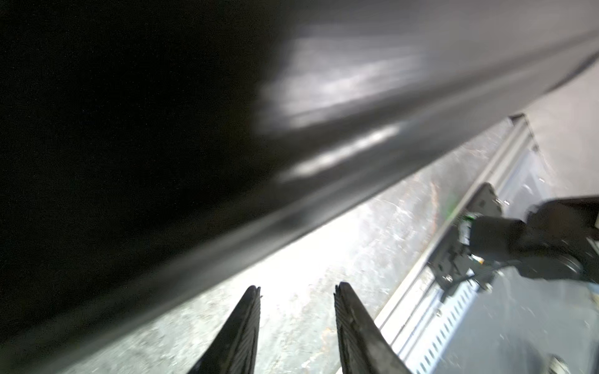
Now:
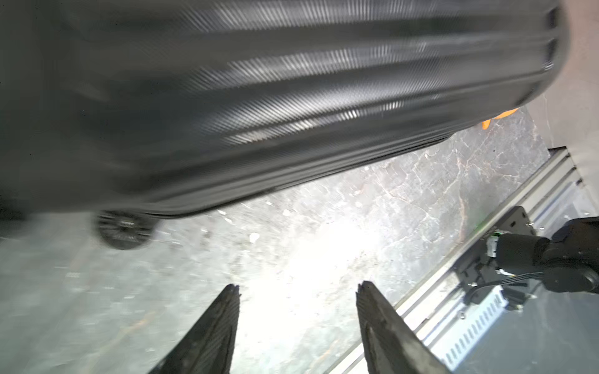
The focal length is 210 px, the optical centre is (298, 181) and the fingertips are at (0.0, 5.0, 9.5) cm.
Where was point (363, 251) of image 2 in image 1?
[329, 269]
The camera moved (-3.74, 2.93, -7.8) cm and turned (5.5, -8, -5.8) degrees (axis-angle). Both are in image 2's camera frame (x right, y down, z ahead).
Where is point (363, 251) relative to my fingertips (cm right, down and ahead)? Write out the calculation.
In image 1: (329, 269)
Lens distortion: small
With the camera's turn undone = (329, 269) rotated by (-5.5, 8, 5.8) degrees = (351, 301)
Disparity in y = 301 - 251 = 50 px
Pixels from centre = 301 - 181 = 120 px
Depth = (focal length · move down - pixels from centre · move ahead) / disparity = (210 · 2.93 - 120 · (-7.8)) / 50 = (615.3 - (-936)) / 50 = 1551.3 / 50 = 31.0 cm
Right of the camera ≈ 9.6 cm
Down from the camera ≈ 9.7 cm
From the fingertips = (right, down, depth) - fingertips = (9.6, 9.7, 31.0) - (0.0, 5.0, 9.5) = (9.6, 4.7, 21.5) cm
Between the fingers? no
